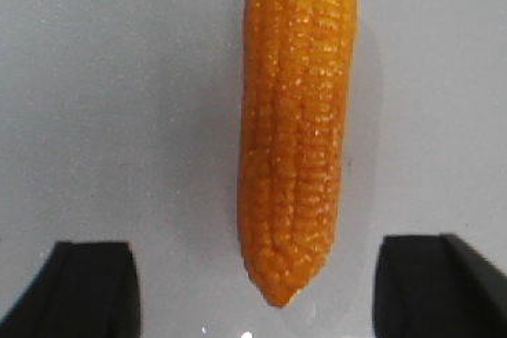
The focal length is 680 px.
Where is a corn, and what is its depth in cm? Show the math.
Position in the image: (298, 32)
Endpoints: (242, 120), (345, 124)
Apparent size = sqrt((345 - 242)^2 + (124 - 120)^2) = 103 px
Actual size ≈ 3.9 cm
Distance = focal length * actual size / apparent size = 680 * 3.9 / 103 = 25.7 cm
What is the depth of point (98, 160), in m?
0.29
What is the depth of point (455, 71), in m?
0.29
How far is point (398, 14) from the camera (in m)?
0.29
